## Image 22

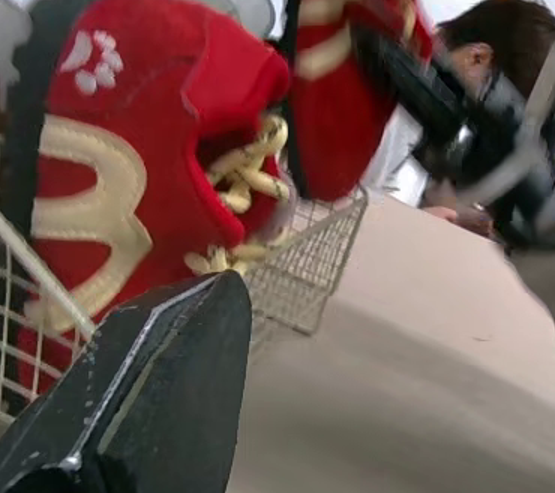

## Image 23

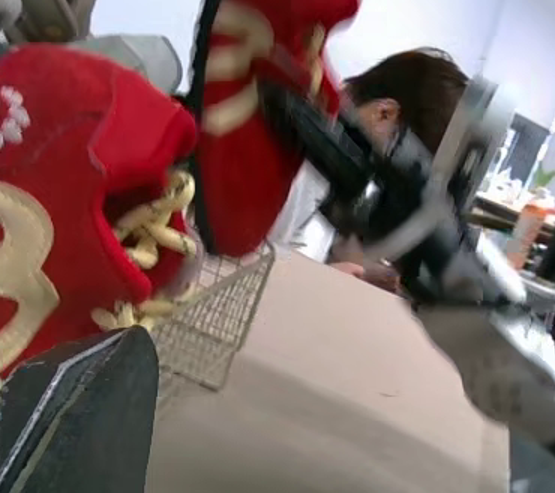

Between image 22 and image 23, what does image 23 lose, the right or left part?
left

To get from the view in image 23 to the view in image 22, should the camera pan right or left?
left

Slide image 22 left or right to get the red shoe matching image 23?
left

